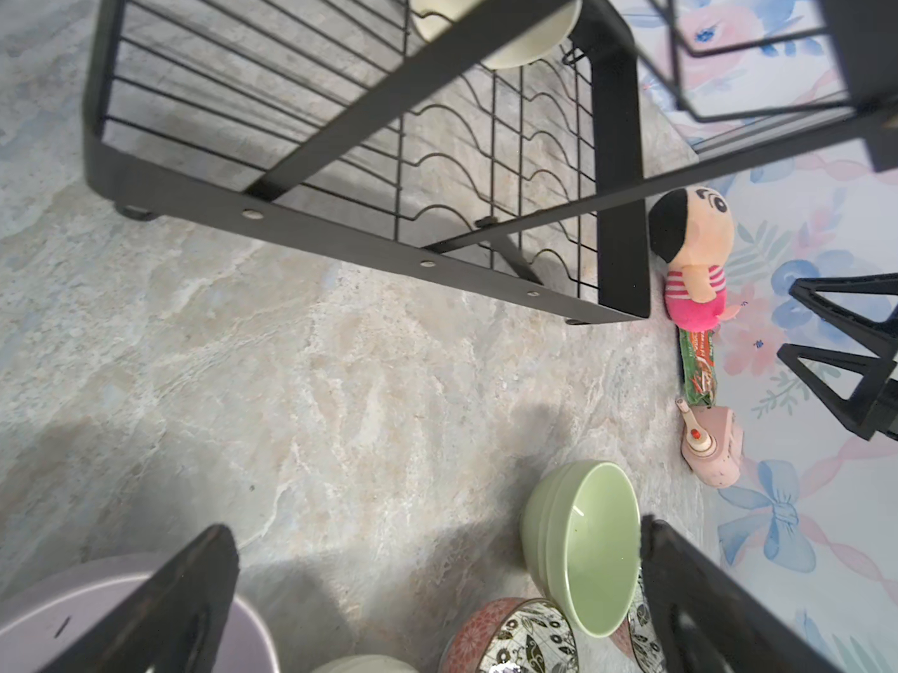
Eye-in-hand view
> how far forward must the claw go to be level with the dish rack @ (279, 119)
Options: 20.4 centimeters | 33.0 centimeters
20.4 centimeters
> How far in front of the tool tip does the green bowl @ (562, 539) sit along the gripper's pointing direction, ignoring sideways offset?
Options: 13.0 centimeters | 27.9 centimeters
13.0 centimeters
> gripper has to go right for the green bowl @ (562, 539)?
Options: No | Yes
Yes
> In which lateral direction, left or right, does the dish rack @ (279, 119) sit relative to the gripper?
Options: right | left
left
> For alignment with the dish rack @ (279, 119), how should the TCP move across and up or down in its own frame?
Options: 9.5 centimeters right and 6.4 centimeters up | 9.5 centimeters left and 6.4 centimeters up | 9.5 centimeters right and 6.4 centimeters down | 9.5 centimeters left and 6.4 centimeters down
9.5 centimeters left and 6.4 centimeters up
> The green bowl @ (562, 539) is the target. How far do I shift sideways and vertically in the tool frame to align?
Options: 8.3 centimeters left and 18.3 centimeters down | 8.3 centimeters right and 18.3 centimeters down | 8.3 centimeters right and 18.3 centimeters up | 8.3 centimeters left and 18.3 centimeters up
8.3 centimeters right and 18.3 centimeters down
